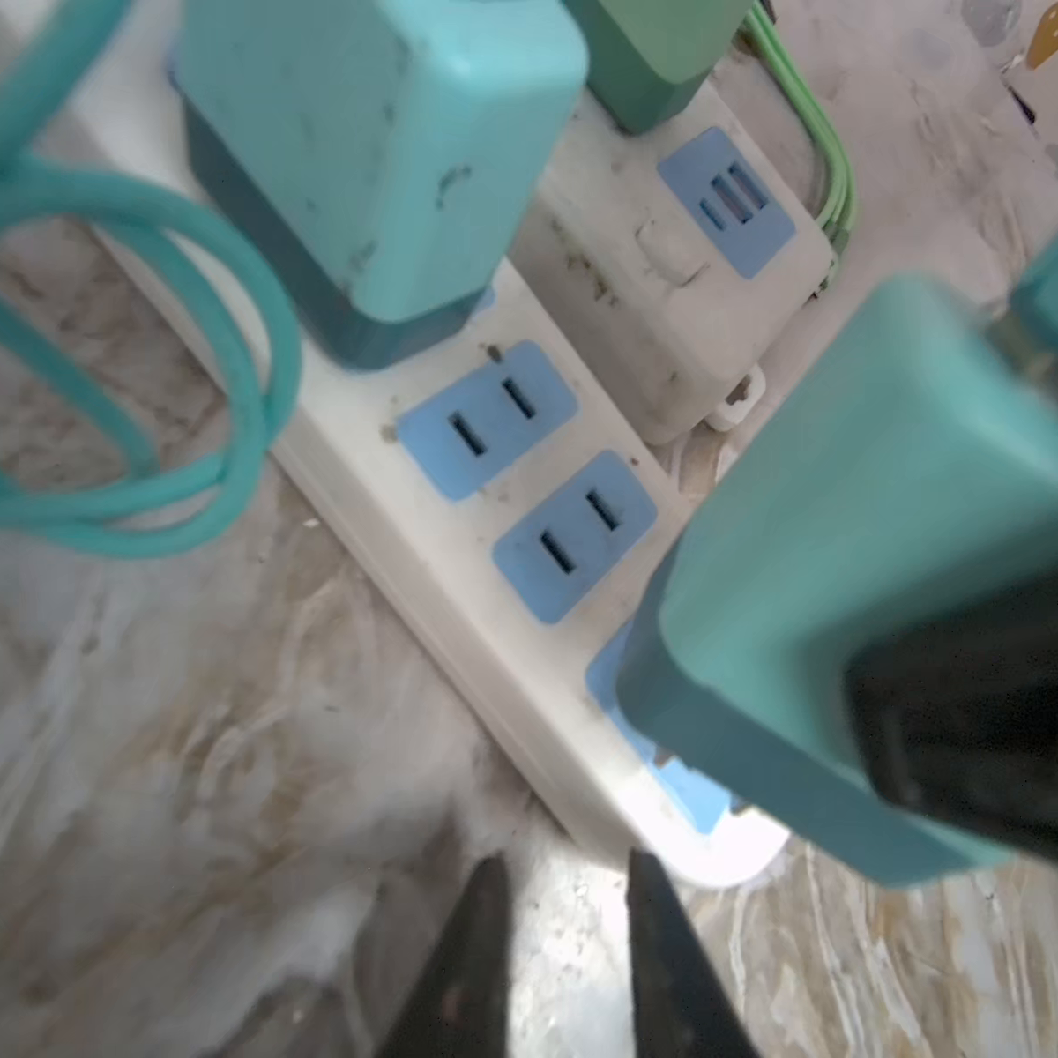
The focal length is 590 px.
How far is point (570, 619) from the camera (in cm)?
9.9
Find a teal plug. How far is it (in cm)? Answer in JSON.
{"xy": [374, 119], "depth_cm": 6.2}
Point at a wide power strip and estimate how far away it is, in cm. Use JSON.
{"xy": [468, 460], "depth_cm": 9.8}
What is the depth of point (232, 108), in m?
0.072
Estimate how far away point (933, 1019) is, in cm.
14.7
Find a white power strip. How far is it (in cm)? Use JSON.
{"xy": [674, 255], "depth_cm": 13.2}
